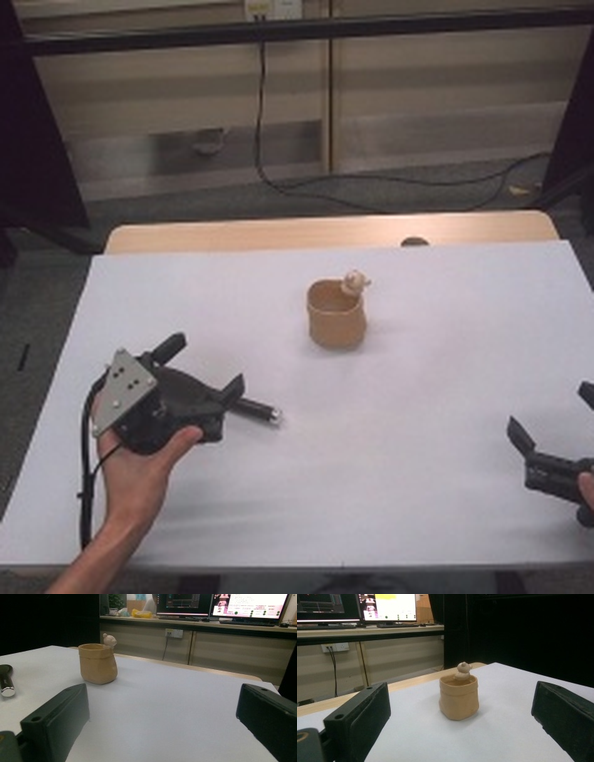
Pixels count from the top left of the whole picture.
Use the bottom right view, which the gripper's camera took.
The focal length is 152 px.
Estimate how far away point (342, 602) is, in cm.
135.2
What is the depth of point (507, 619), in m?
1.193
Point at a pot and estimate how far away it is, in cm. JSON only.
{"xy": [459, 697], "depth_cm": 27.7}
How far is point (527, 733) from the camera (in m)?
0.272
